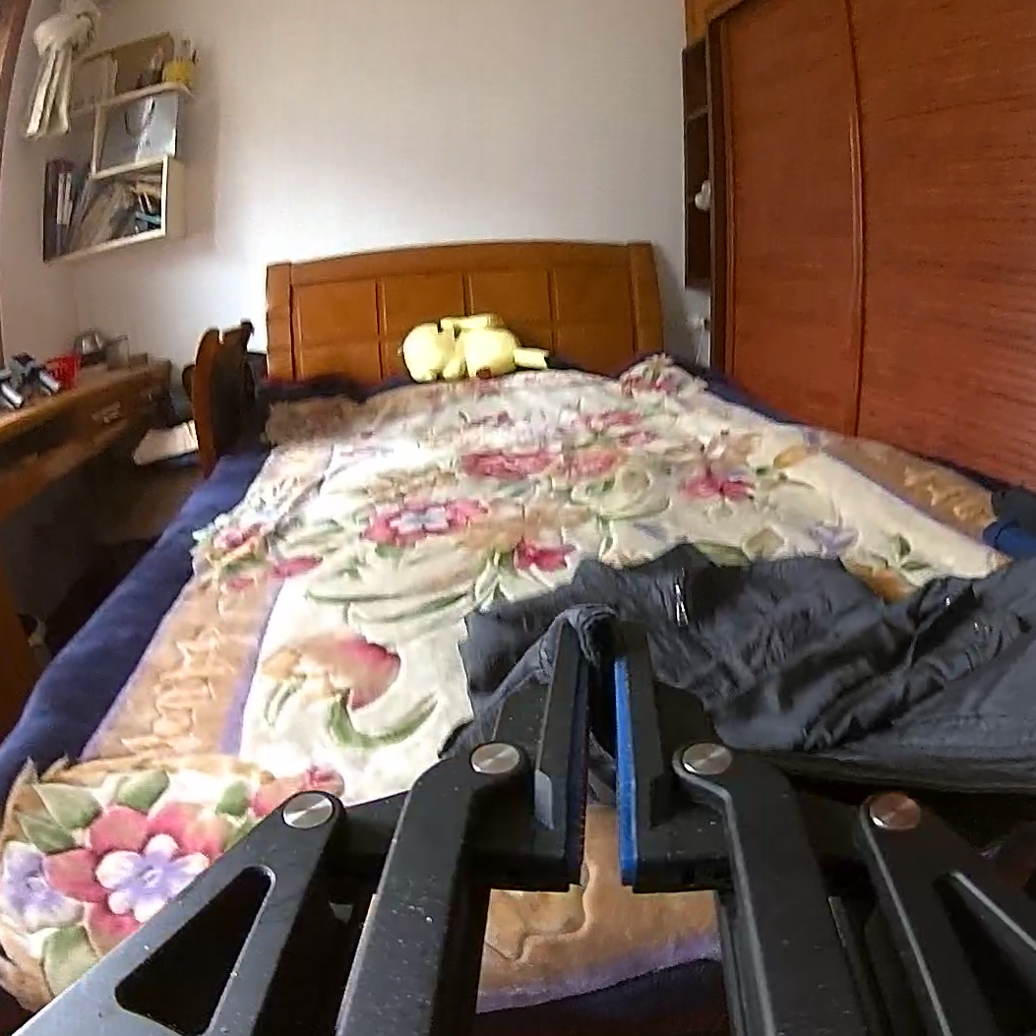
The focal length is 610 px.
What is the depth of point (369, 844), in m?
0.066
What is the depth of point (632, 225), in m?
2.102
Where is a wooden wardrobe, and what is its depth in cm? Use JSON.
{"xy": [921, 275], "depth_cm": 110.3}
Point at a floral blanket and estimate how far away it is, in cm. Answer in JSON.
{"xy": [303, 662], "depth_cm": 54.9}
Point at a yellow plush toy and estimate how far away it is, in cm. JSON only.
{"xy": [451, 346], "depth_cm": 175.2}
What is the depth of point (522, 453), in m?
1.291
